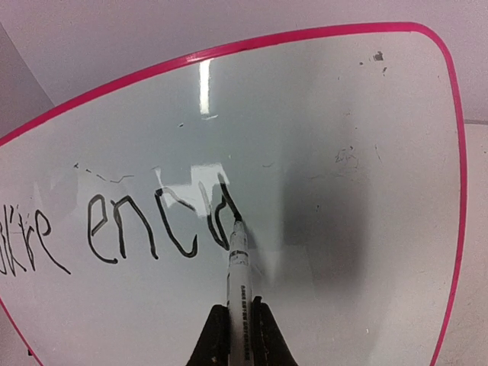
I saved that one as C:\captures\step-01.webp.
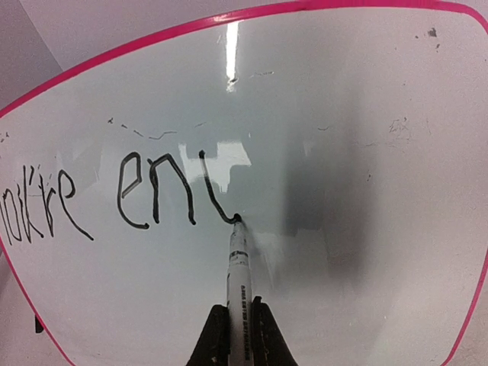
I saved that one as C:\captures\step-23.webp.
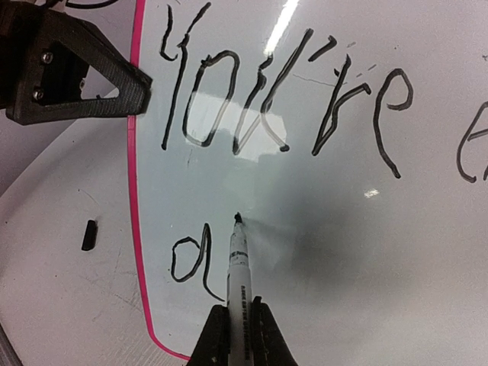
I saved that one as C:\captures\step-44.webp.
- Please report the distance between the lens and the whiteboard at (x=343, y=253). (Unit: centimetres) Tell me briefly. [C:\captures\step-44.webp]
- Somewhere near 13.0 cm.
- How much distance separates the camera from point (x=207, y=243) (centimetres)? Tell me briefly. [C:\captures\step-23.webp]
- Point (x=207, y=243) sits about 14.4 cm away.
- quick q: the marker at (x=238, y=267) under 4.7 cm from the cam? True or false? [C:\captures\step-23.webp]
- False
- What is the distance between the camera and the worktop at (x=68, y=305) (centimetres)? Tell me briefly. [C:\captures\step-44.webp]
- It's 25.1 cm away.
